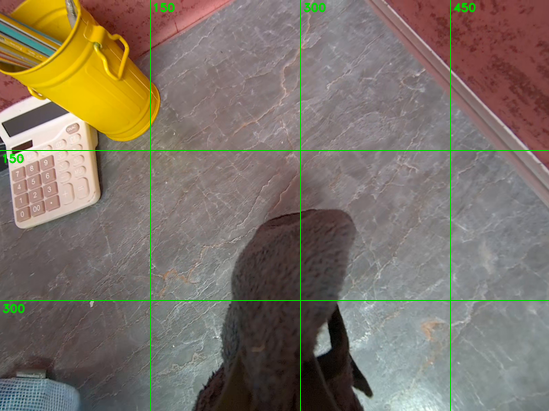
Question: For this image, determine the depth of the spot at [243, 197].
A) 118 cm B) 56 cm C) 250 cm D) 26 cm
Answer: D) 26 cm

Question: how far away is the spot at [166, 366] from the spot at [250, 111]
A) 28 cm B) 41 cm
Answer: A) 28 cm

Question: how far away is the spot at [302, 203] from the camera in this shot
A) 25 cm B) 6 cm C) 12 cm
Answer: A) 25 cm

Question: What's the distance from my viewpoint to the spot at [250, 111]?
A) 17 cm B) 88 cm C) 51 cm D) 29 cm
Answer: D) 29 cm

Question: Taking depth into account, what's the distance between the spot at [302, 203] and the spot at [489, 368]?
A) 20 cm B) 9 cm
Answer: A) 20 cm

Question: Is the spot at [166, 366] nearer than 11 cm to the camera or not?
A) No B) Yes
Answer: A) No

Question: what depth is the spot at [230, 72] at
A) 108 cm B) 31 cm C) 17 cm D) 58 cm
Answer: B) 31 cm

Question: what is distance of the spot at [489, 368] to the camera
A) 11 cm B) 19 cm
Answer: B) 19 cm

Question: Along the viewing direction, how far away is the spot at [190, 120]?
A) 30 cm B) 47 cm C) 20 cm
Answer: A) 30 cm

